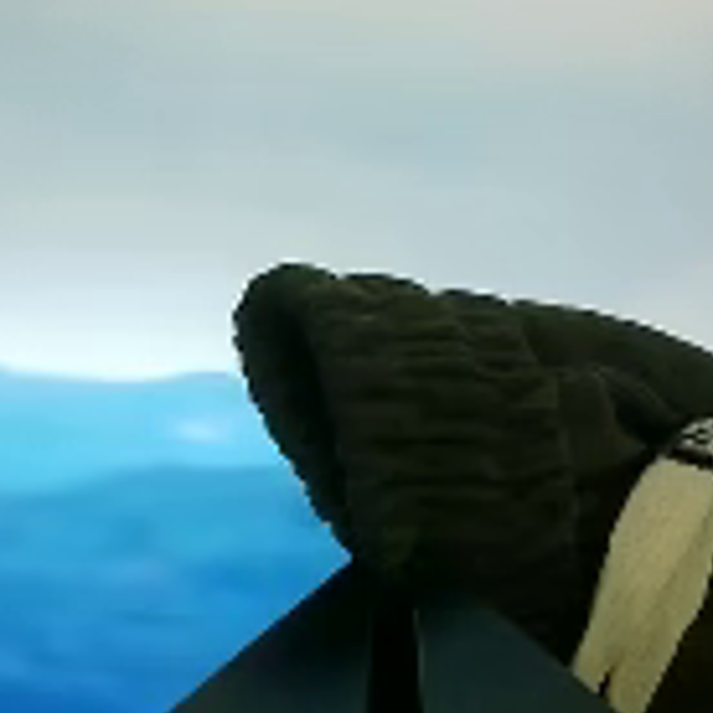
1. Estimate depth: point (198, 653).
36.7 centimetres
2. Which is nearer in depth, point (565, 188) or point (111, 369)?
Point (111, 369)
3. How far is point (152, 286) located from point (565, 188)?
16.7 centimetres
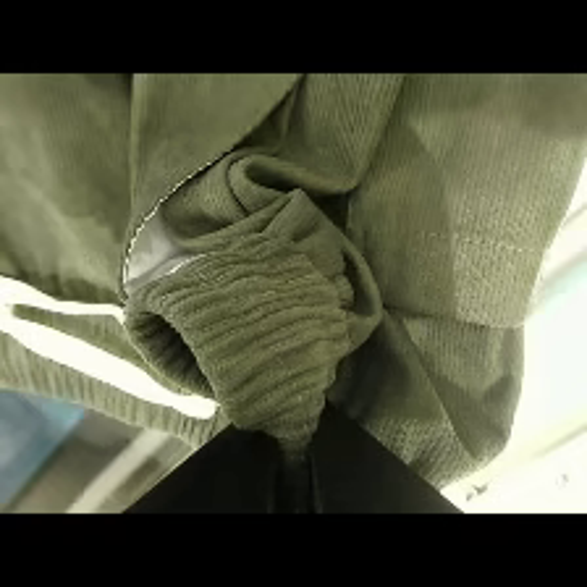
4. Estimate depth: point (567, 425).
26.0 centimetres
